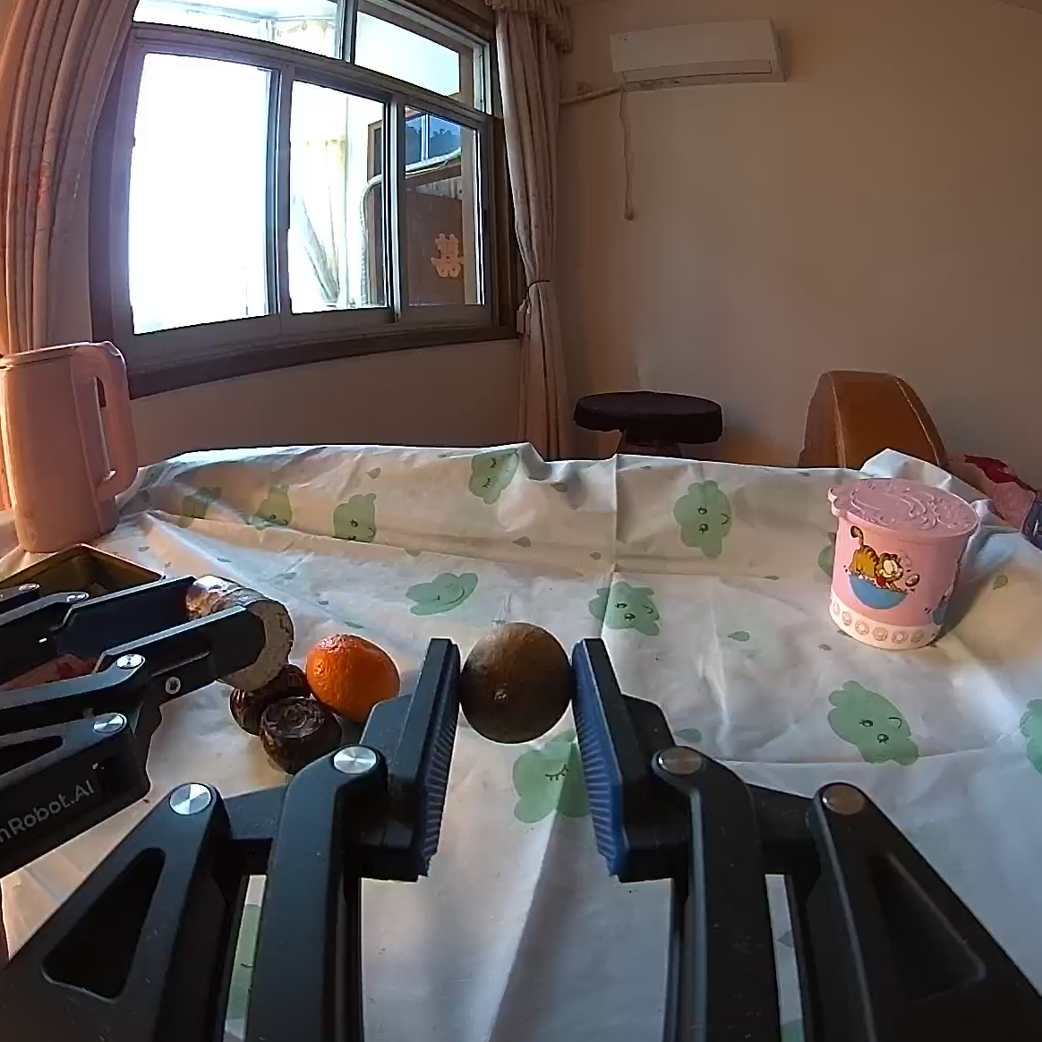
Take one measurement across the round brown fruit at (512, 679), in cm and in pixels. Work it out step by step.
Actual size ≈ 2.5 cm
Endpoints: (483, 636), (547, 731)
Size in pixels = √((547 - 483)² + (731 - 636)²) = 115 px
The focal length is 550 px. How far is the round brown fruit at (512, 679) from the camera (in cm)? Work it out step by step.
Distance from the camera = focal length × actual size / size in pixels = 550 × 2.5 / 115 = 12.0 cm
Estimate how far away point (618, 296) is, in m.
2.458
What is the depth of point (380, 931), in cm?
14.1
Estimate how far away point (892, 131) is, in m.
1.486
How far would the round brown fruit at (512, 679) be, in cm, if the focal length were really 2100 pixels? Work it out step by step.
Distance from the camera = focal length × actual size / size in pixels = 2100 × 2.5 / 115 = 45.7 cm
